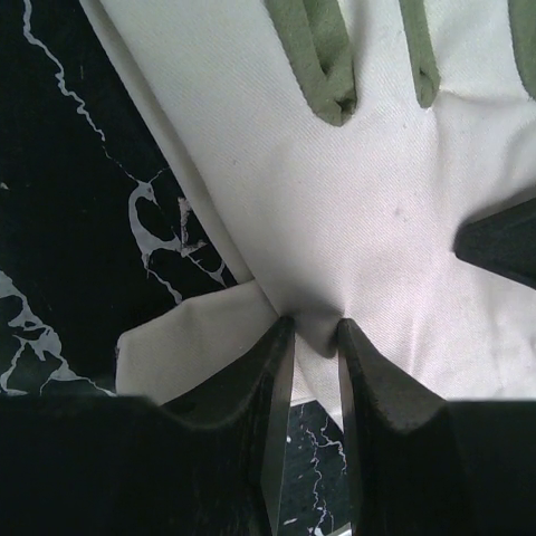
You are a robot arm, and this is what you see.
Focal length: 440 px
The straight-line distance between the gripper tips and the fabric at 343,217 is 4cm.
